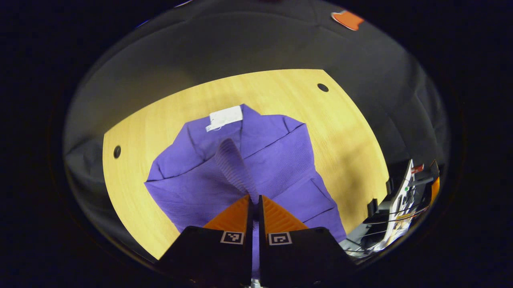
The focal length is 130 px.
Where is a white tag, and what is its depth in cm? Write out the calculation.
Pixel: (225, 117)
Edges: (210, 122), (242, 113)
Size in pixels = sqrt((242 - 210)**2 + (122 - 113)**2) = 33 px
Actual size ~ 9.5 cm
Distance = focal length * actual size / size in pixels = 130 * 9.5 / 33 = 37.4 cm
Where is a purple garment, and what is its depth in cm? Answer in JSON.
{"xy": [276, 159], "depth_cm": 31.5}
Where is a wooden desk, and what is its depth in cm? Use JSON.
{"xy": [352, 132], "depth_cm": 38.8}
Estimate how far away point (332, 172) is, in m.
0.330
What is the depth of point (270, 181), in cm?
29.6
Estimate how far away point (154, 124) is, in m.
0.325
